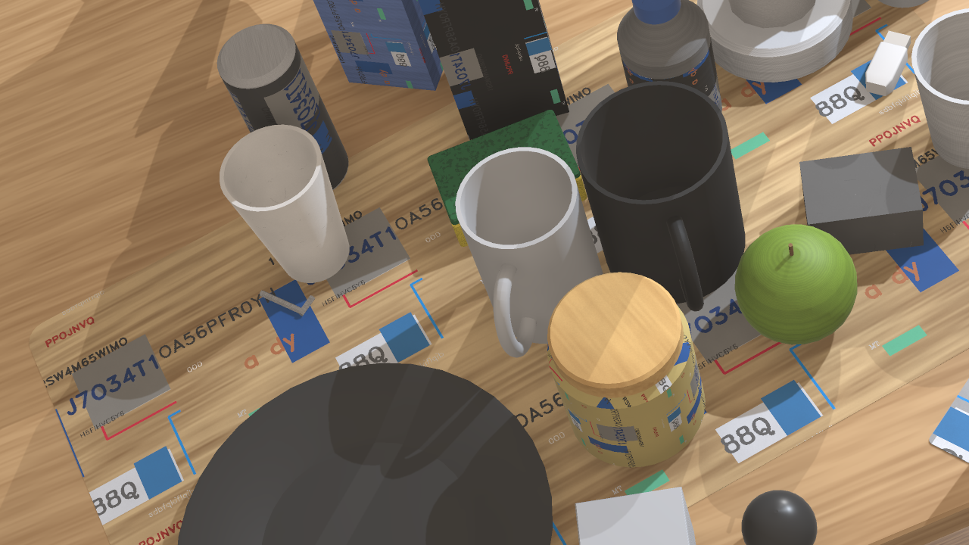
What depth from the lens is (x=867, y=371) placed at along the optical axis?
109.6 centimetres

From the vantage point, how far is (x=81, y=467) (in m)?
1.18

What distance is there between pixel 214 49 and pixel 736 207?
450 millimetres

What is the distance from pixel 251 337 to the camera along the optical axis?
47.53 inches

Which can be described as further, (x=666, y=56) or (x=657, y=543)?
(x=666, y=56)

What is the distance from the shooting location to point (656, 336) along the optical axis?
1024 millimetres

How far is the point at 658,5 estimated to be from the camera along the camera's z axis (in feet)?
3.70

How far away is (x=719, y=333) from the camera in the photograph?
1.13m

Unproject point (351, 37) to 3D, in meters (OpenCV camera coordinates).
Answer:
(-0.093, -0.165, 1.262)

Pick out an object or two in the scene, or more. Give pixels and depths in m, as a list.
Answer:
- jar [626,369]: 1.016 m
- mug [521,214]: 1.158 m

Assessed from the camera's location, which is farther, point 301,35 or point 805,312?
point 301,35

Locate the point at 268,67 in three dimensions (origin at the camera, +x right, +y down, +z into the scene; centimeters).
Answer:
(-13.8, -13.1, 115.3)

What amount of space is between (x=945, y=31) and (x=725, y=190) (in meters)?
0.18

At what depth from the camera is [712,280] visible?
114.0 centimetres

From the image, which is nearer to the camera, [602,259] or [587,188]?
[587,188]

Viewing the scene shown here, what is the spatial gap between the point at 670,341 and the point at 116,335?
41.5 cm

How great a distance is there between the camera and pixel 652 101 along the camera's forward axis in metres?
1.12

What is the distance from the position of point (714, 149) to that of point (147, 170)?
426mm
